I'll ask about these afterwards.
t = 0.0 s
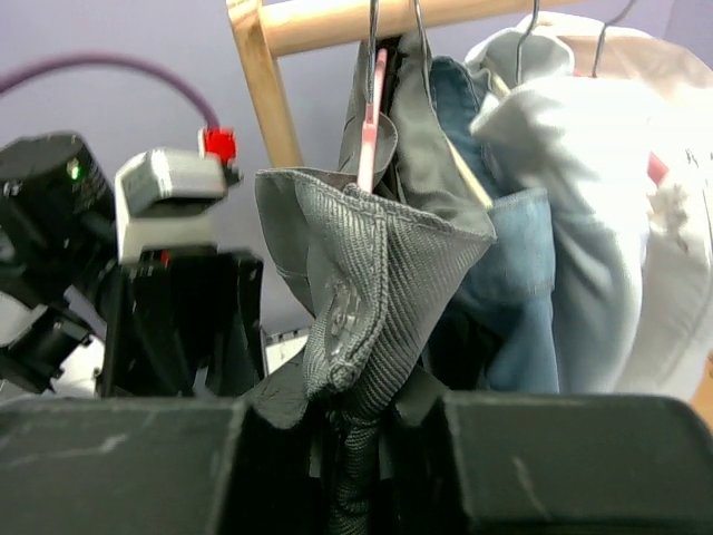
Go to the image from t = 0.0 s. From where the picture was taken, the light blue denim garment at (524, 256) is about 19.7 cm away.
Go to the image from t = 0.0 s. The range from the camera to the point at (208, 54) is 54.7 cm.
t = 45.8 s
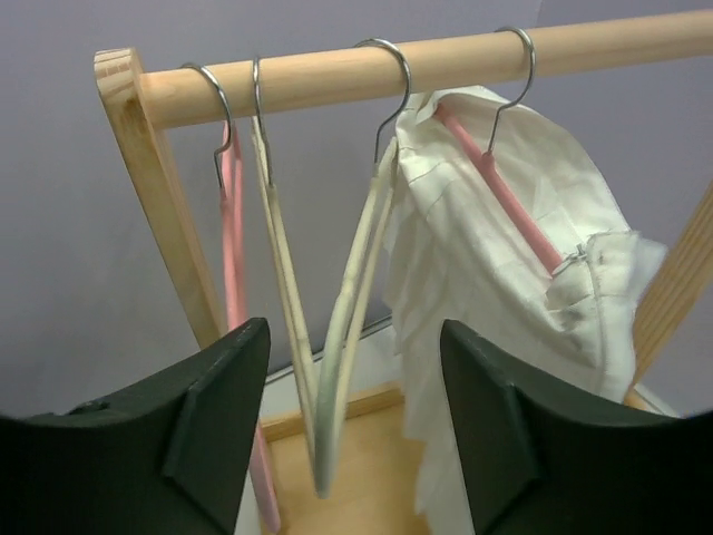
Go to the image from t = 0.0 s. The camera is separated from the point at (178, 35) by 52.8 cm.
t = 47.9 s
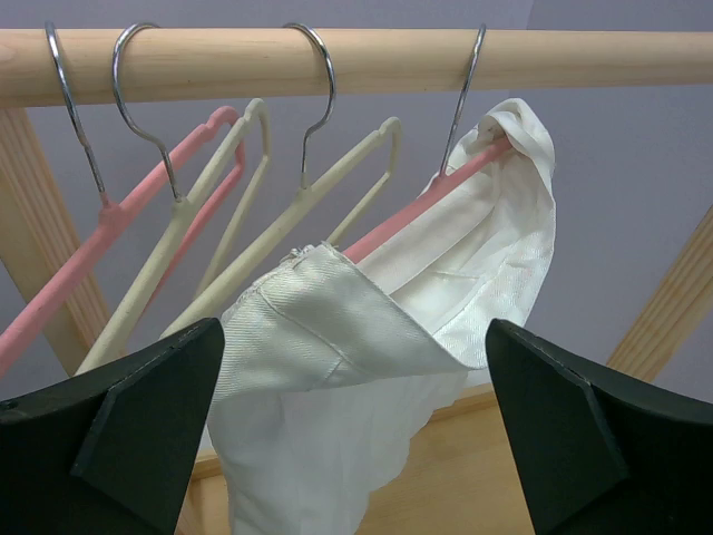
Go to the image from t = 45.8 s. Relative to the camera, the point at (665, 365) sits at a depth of 69.7 cm.
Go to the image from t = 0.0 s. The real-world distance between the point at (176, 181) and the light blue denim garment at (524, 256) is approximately 17.5 cm.
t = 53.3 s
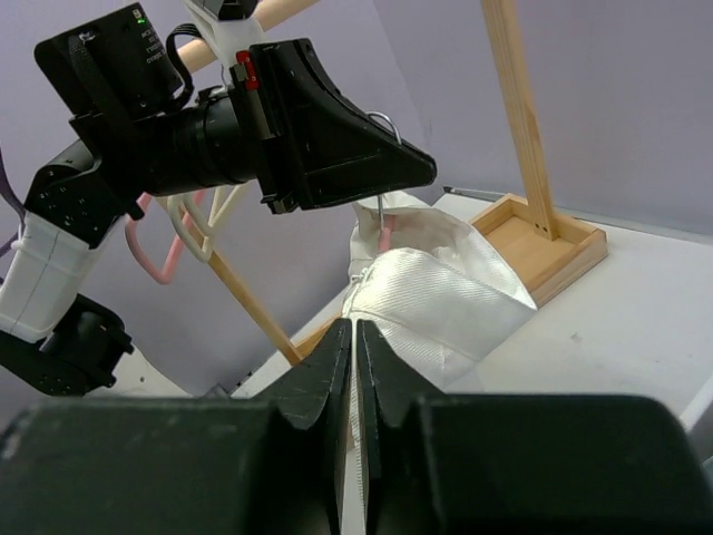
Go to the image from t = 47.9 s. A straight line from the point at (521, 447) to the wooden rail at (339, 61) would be 16.1 cm long.
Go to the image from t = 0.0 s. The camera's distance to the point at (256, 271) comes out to 28.1 cm.
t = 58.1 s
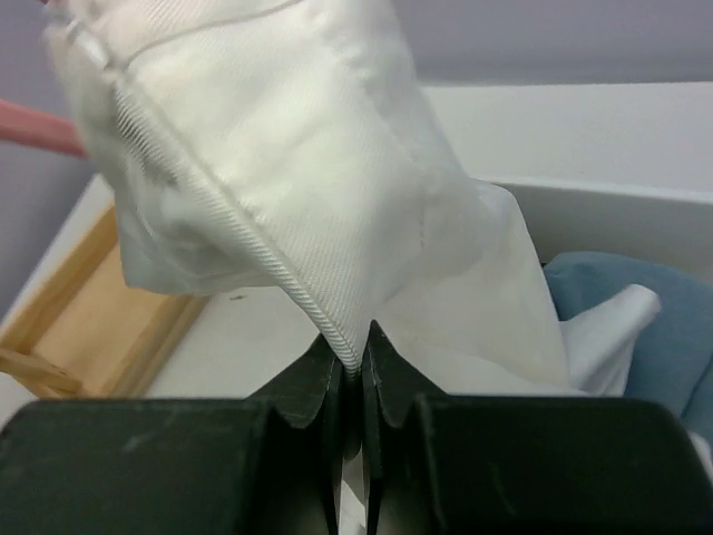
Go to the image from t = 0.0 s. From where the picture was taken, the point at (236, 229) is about 70.6 cm away.
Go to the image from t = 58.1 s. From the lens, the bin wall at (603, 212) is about 37.9 cm away.
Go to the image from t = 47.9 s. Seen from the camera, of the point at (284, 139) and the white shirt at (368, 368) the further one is the point at (284, 139).
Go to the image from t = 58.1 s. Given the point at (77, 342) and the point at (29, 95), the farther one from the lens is the point at (29, 95).
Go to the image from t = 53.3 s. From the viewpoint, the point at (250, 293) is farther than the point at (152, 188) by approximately 31.0 cm.
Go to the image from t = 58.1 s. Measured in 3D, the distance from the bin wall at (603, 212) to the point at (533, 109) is 32.5 cm.
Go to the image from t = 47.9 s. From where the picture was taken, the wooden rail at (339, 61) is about 18.7 cm away.
